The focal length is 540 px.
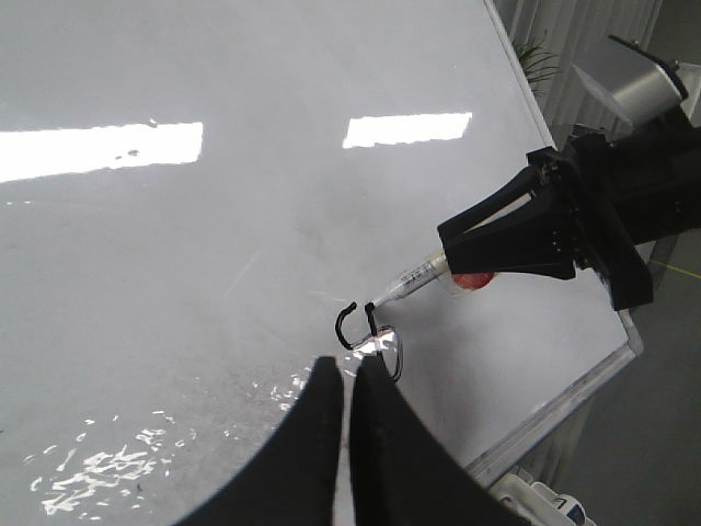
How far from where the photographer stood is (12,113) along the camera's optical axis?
258 millimetres

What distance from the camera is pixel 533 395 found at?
1.506 ft

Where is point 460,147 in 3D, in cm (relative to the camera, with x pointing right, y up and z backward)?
(10.2, 8.8, -50.7)

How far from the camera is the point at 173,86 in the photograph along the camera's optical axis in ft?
1.06

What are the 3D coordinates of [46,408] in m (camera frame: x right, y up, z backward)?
(-0.129, -0.071, -0.230)

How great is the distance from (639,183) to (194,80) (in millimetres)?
261

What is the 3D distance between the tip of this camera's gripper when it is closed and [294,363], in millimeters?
206

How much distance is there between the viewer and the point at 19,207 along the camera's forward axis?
247 millimetres

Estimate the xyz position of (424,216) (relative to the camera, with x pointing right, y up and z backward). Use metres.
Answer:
(0.060, 0.020, -0.441)

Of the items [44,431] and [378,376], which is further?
[44,431]

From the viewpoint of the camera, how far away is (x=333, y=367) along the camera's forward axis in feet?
0.34

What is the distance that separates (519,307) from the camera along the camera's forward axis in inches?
19.15

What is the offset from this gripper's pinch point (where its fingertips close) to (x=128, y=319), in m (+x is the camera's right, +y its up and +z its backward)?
(-0.108, -0.005, -0.147)

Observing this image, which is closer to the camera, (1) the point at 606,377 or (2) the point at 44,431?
(2) the point at 44,431

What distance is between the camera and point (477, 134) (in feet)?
1.75

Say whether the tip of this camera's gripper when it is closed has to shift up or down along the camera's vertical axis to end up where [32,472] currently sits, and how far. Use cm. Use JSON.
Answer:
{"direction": "down", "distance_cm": 6.1}

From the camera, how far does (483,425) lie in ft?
1.33

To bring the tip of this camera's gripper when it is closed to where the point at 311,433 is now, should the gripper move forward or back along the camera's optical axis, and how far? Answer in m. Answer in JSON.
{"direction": "back", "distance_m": 0.035}

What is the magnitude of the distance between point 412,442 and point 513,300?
0.43m

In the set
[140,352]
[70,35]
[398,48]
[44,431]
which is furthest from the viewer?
[398,48]

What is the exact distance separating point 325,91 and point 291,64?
0.03 metres

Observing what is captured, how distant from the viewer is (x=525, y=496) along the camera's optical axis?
57.8 centimetres

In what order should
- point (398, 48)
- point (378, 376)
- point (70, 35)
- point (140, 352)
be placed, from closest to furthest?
1. point (378, 376)
2. point (140, 352)
3. point (70, 35)
4. point (398, 48)

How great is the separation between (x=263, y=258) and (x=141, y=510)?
0.14 meters

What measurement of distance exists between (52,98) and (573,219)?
277mm

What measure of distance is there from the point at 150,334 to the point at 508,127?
44.4 cm

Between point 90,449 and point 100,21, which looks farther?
point 100,21
